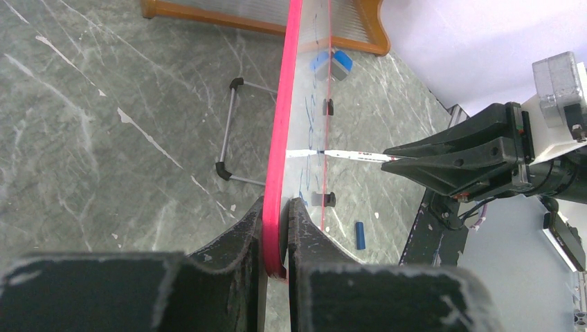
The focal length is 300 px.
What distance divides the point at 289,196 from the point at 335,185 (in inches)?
13.19

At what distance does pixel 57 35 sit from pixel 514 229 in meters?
0.927

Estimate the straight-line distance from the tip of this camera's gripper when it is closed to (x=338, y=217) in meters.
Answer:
0.310

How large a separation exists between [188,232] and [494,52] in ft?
2.444

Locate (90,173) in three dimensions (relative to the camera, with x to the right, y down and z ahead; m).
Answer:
(-0.206, 0.005, 0.301)

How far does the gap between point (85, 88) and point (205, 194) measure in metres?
0.177

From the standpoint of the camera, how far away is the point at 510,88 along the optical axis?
0.699 meters

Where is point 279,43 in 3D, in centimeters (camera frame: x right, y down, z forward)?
(-2.3, -21.7, 51.9)

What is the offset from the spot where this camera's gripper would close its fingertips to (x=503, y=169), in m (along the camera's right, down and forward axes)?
(0.189, -0.016, 0.107)

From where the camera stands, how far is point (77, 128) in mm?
310

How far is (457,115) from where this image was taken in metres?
0.767

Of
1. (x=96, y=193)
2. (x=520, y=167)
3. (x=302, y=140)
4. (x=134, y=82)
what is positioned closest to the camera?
(x=302, y=140)

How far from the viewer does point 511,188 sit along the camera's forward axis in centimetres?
26.9

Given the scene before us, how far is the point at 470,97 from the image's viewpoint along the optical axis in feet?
2.501

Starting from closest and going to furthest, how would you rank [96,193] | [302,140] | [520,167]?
[302,140]
[520,167]
[96,193]

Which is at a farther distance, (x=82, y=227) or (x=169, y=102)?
(x=169, y=102)

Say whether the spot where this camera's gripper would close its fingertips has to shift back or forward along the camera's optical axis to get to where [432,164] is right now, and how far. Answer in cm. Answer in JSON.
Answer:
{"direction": "forward", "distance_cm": 14.4}

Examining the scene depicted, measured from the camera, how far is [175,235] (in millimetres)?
321

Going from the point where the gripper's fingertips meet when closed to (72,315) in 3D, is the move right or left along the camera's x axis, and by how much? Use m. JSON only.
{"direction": "left", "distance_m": 0.017}

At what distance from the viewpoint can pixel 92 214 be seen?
289 mm

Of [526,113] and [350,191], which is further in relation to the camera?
[350,191]

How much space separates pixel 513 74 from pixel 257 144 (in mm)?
640

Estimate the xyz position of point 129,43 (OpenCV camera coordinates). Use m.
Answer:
(-0.207, -0.158, 0.375)

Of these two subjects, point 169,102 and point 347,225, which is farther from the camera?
point 347,225

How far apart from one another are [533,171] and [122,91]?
0.434m

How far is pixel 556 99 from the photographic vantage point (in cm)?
20.6

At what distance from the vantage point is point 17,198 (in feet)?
0.868
